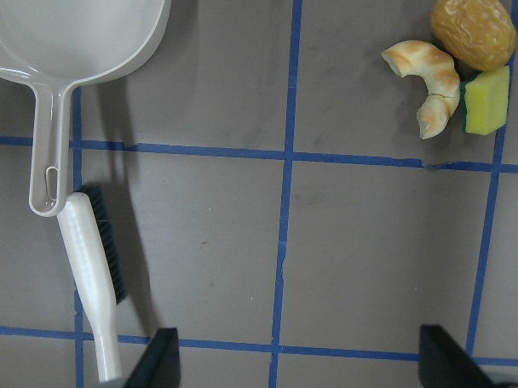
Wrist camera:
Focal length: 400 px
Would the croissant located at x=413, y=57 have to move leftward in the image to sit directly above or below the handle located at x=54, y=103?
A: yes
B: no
A
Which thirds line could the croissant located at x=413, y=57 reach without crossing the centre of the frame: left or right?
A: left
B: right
B
